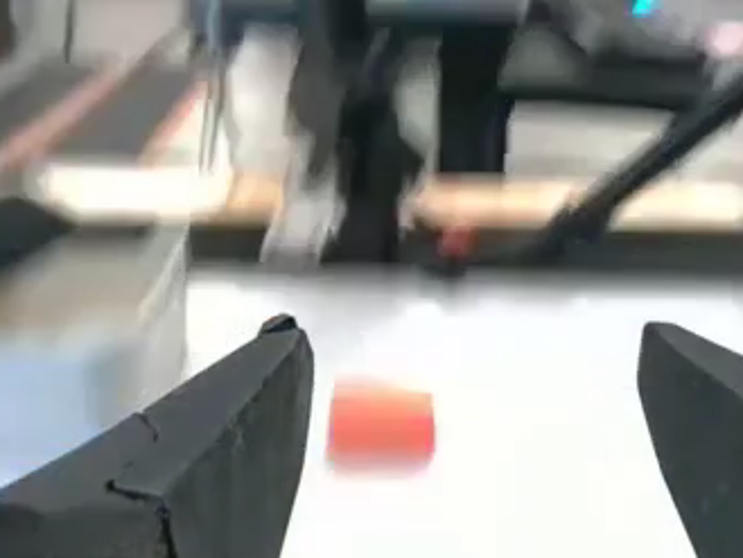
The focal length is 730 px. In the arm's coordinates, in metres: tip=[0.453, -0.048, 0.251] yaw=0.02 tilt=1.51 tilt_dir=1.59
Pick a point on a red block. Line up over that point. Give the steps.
Red block: at (380, 421)
Where the gripper would land: below the picture
Gap right in the picture ≈ -0.021 m
Gap up in the picture ≈ 0.237 m
Picture right, in the arm's axes = (cos(yaw), sin(yaw)) = (cos(0.02), sin(0.02)) = (1.000, 0.020)
Picture up, in the arm's axes = (-sin(yaw), cos(yaw)) = (-0.020, 1.000)
Move = gap right × picture right + gap up × picture up = -0.021 × (1.000, 0.020) + 0.237 × (-0.020, 1.000) = (-0.026, 0.237) m
New position = tip + move = (0.453, -0.048) + (-0.026, 0.237) = (0.427, 0.189) m
Distance to move = √((-0.026)² + 0.237²) = 0.238 m
Lined up to begin with (within 0.02 m)? 0.238 ≥ 0.02, so no
